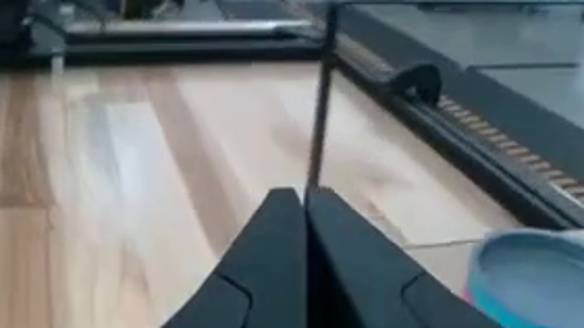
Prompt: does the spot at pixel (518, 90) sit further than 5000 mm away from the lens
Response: no

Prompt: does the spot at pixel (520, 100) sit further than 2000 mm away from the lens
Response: yes

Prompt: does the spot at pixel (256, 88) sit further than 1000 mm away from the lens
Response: no

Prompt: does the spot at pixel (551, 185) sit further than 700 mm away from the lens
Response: no

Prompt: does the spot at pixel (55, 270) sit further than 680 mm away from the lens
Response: no

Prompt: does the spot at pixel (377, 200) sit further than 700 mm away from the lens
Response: no

